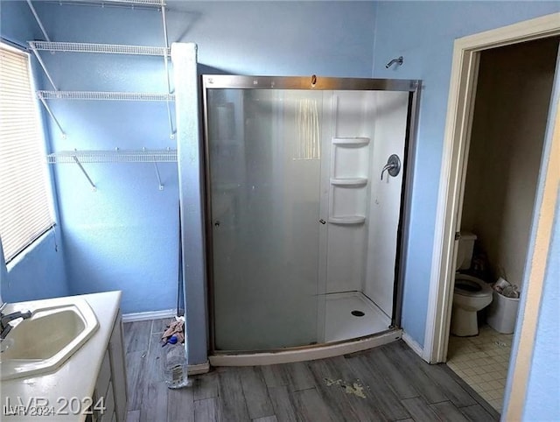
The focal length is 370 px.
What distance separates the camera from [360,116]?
324 centimetres

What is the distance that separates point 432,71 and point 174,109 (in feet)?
5.96

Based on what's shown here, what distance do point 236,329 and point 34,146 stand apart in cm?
185

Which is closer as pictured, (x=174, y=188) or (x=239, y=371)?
(x=239, y=371)

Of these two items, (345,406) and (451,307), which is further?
(451,307)

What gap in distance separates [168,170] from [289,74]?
1.20m

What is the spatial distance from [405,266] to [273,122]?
1451mm

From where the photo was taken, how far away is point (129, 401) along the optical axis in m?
2.20

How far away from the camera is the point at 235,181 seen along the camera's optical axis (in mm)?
2398

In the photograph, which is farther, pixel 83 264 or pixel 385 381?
pixel 83 264

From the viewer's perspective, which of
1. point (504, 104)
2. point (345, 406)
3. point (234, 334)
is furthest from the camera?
point (504, 104)

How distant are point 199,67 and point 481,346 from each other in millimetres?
2982

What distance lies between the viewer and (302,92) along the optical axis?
244 centimetres

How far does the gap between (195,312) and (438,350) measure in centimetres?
168

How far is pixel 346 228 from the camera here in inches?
135

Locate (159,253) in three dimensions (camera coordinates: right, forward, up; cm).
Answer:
(-98, 301, -34)

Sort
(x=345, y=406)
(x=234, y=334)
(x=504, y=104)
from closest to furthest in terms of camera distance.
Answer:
(x=345, y=406) → (x=234, y=334) → (x=504, y=104)

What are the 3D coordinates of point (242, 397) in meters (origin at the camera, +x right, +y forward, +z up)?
(-0.23, 2.25, -1.13)

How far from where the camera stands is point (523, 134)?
2928 millimetres

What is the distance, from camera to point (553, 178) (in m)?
0.68

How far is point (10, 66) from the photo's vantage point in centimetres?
220

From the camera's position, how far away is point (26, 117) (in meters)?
2.39

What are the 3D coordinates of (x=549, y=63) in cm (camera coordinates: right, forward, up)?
(198, 271, 108)
